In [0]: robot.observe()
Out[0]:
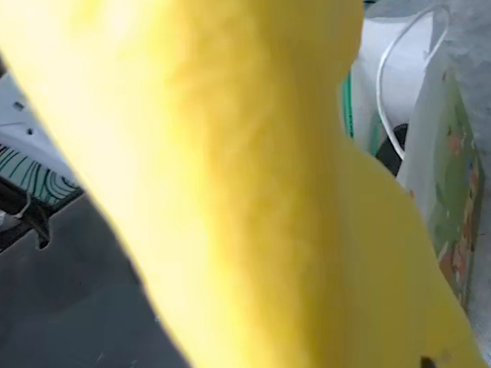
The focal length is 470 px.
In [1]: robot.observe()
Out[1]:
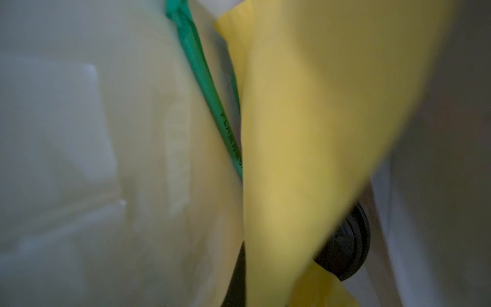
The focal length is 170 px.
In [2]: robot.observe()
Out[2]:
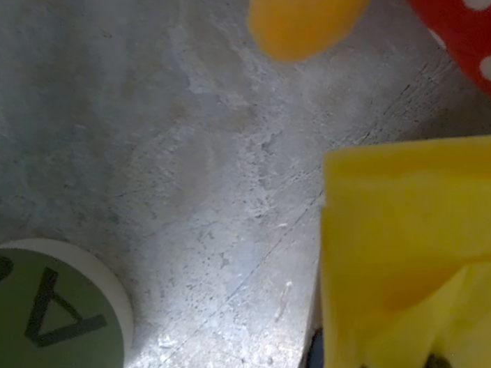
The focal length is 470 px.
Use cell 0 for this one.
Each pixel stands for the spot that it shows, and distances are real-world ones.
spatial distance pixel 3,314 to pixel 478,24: 84 cm.
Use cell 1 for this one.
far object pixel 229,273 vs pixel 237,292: Pixel 229,273.
